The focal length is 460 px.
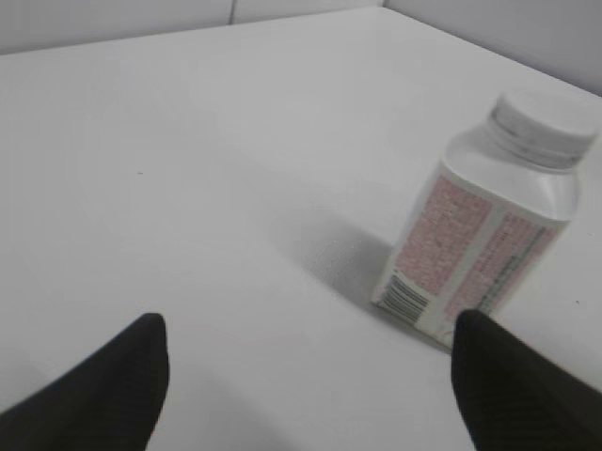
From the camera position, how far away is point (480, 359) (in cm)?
10.3

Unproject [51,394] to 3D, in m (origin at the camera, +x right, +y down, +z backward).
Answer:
(-0.045, 0.032, -0.082)

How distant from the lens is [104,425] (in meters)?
0.09

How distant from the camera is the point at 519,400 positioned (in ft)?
0.28

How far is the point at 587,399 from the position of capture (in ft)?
0.26

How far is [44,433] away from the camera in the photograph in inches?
2.75

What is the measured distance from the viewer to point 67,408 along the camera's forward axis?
7.7cm

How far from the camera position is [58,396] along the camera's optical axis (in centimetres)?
8.1

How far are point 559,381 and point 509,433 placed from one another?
0.02m

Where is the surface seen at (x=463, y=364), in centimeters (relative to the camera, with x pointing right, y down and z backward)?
(3.8, 3.7, -11.2)

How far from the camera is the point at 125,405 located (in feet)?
0.31
